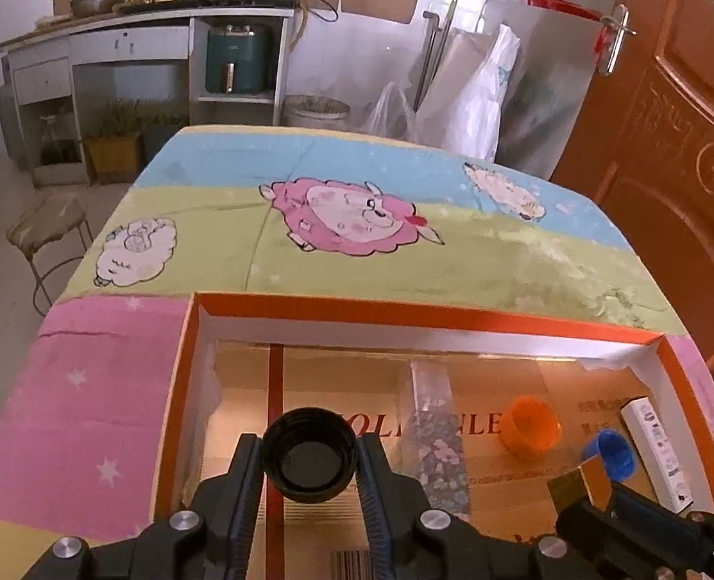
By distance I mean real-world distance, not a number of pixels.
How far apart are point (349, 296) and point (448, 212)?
0.477ft

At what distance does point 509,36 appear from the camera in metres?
0.98

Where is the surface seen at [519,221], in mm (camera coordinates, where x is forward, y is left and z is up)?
(347, -153, 67)

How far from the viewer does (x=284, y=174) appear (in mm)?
321

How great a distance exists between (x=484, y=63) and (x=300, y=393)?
1246 mm

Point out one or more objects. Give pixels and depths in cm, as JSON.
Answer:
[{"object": "cartoon sheep cloth", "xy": [348, 216], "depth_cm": 28.7}, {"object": "black bottle cap", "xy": [310, 457], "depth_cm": 11.6}, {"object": "orange-rimmed box", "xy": [418, 315], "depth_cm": 18.1}]

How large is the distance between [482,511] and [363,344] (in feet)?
0.31

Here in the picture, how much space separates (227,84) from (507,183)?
4.266 feet

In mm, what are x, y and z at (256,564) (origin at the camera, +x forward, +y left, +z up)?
(105, 32, -92)

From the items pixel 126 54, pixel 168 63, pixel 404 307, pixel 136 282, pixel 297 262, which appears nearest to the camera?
pixel 404 307

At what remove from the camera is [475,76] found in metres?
1.08

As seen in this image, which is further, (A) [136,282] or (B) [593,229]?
(B) [593,229]

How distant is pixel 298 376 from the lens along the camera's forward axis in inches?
6.82

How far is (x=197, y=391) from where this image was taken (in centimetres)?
14.8

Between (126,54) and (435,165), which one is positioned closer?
(435,165)

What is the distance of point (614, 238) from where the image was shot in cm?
40.5

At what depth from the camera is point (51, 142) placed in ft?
4.26

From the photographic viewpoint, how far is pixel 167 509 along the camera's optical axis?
10.0 cm
